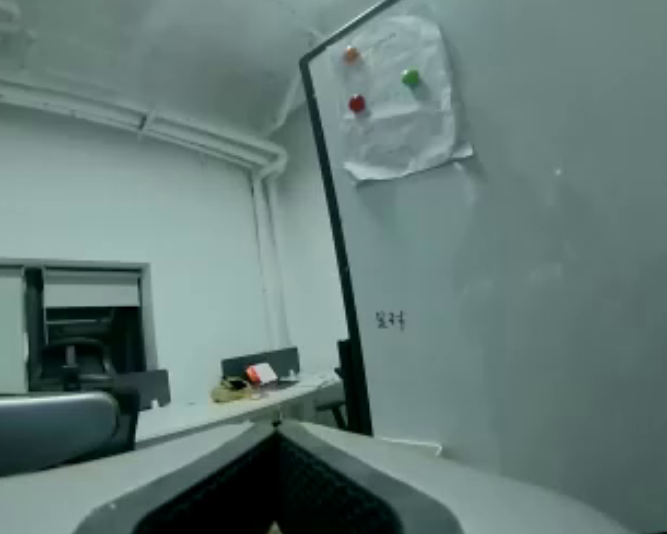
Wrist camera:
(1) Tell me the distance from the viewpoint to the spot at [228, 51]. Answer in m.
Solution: 2.41
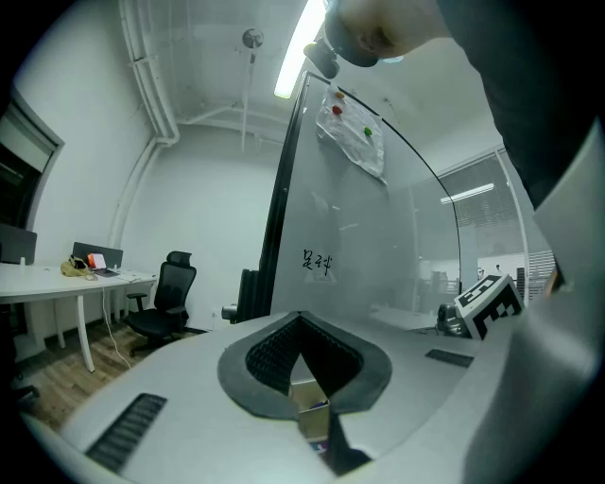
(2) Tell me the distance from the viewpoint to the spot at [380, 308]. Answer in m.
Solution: 0.25
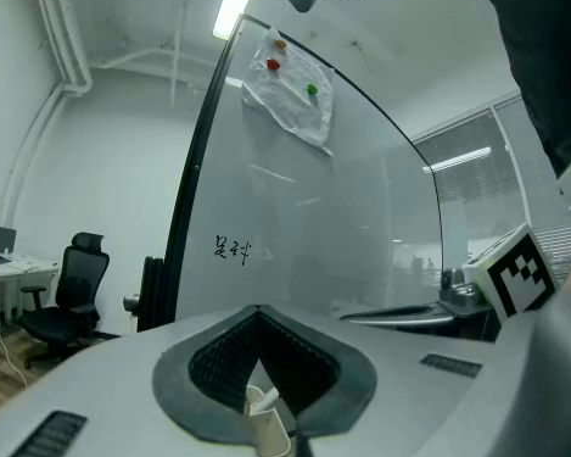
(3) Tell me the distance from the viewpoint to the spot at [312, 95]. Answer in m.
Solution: 0.35
